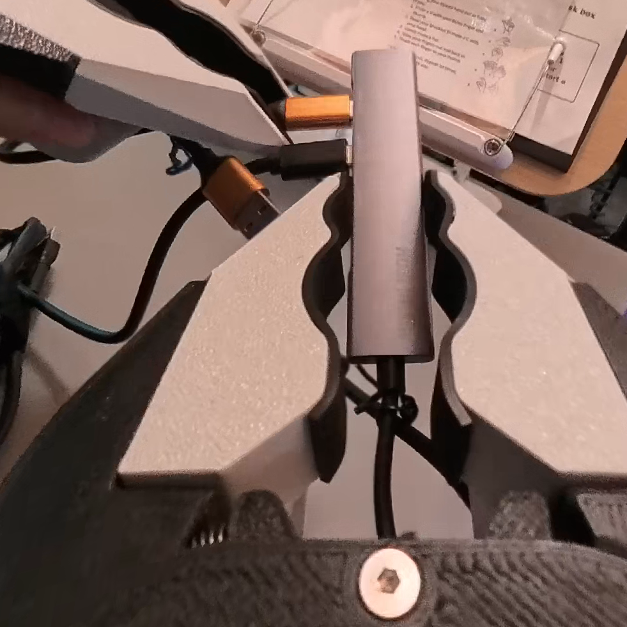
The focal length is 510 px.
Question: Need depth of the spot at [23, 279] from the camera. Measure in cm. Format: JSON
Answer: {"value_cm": 25.7}

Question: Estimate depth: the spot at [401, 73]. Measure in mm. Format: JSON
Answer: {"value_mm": 153}

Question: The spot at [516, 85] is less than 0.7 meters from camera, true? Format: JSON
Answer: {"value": true}

